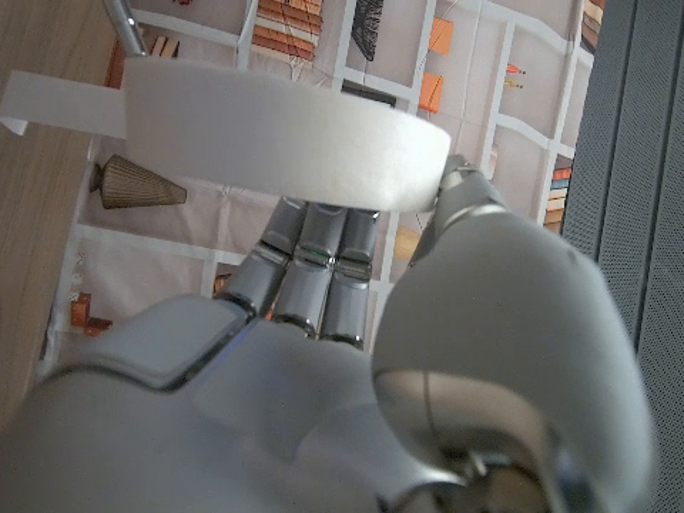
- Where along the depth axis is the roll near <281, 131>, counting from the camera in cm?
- about 8.0 cm
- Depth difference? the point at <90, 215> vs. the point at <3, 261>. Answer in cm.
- about 10.7 cm
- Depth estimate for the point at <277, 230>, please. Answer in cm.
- about 12.5 cm
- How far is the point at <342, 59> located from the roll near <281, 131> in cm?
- about 55.3 cm
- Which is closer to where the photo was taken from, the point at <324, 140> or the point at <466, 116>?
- the point at <324, 140>
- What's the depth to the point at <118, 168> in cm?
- about 50.7 cm
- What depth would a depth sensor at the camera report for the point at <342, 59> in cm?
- about 55.5 cm
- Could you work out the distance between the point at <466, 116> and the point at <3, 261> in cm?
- about 70.6 cm
